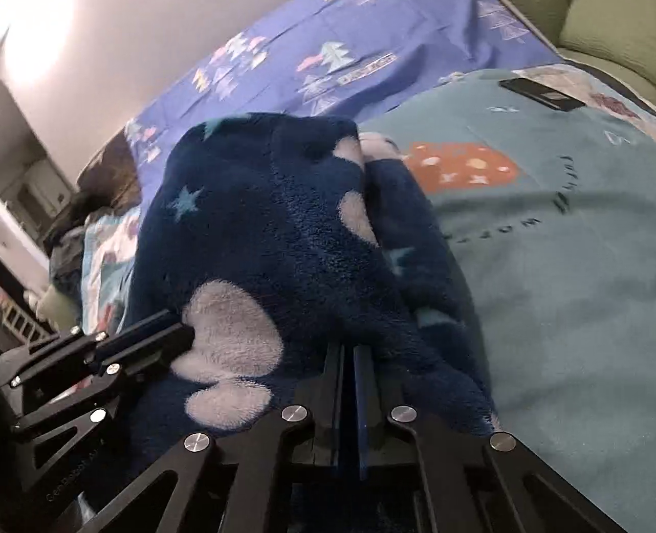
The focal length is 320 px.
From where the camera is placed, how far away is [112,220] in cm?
114.4

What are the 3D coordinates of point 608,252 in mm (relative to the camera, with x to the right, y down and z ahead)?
(159, -9, 127)

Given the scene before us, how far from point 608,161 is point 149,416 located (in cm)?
36.8

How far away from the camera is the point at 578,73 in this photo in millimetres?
386

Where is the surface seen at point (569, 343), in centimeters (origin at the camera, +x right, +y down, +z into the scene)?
(10.8, 3.5, 10.8)

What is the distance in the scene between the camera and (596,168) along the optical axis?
0.18 m

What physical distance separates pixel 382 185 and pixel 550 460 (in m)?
0.16

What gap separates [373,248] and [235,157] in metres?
0.11

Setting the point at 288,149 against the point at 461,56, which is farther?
the point at 461,56

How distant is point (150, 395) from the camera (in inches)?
4.37

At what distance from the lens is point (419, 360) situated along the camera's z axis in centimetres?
10.6

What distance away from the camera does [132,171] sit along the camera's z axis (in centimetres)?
116.9

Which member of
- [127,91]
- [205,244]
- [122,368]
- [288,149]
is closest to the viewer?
[122,368]

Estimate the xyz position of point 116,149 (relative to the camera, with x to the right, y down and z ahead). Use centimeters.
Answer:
(-98.6, -53.7, 114.2)

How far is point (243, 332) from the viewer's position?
12.8 centimetres

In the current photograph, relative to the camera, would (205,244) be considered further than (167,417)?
Yes

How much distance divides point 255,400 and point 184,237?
0.10m

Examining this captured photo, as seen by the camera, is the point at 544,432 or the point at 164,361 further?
the point at 164,361

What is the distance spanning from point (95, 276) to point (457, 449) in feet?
4.38

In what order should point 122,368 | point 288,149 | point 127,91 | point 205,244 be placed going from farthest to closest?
point 127,91
point 288,149
point 205,244
point 122,368

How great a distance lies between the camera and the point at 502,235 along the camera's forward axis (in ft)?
0.55

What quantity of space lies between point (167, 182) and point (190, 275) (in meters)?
0.08

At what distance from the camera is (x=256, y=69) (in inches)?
36.06
